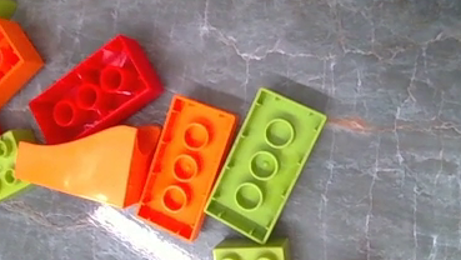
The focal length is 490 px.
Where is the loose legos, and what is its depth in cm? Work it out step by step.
Pixel: (189, 148)
Opposite edges: (164, 227), (207, 105)
Span in the image = √((207 - 164)² + (227 - 105)²) = 129 px
Physical span ≈ 6.3 cm
Depth = focal length · physical span / span in the image = 490 · 6.3 / 129 = 23.9 cm
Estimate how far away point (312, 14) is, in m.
0.22
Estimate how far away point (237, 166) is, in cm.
22.6
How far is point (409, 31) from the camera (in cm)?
20.7
